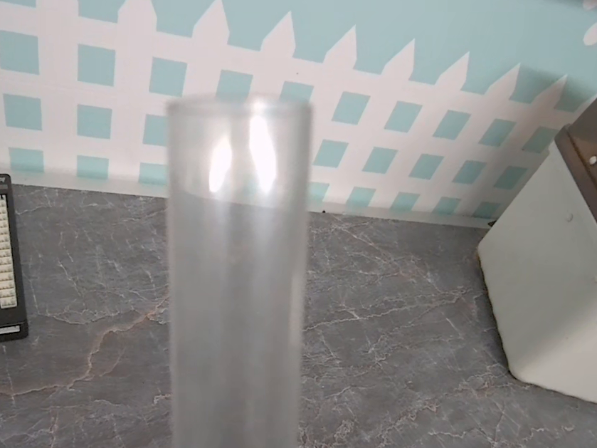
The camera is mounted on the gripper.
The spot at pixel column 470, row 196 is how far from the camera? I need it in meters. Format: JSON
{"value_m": 0.634}
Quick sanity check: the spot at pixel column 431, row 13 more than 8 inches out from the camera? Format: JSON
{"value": true}
